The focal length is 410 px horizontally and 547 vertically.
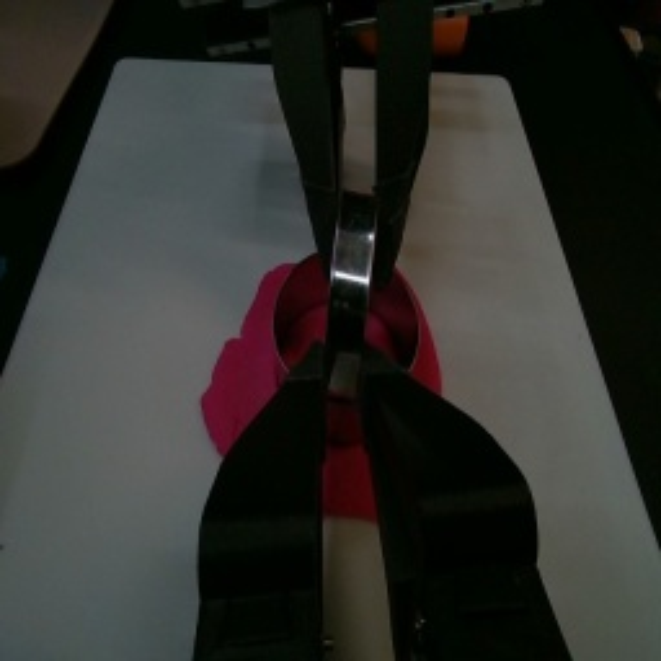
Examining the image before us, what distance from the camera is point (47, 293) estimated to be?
169 millimetres

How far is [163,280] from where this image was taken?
0.175 m

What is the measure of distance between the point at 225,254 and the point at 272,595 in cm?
13.3

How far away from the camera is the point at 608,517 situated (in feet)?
0.485

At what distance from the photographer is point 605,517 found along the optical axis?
148 mm

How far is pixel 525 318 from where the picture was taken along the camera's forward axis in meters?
0.176

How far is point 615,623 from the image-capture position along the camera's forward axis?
13.5 cm

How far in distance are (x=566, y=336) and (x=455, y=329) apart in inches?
1.94

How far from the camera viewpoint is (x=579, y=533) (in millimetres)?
145

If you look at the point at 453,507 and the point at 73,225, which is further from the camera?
the point at 73,225

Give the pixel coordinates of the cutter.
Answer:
(352,267)

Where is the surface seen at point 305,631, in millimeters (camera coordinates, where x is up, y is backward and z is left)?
(-37, -66, 5)

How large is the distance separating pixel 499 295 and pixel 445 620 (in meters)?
0.134

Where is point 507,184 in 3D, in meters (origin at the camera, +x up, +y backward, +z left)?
(0.057, -0.203, -0.088)

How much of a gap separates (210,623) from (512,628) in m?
0.050

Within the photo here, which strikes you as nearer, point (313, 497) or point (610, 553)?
point (313, 497)

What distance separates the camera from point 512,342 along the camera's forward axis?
172 mm
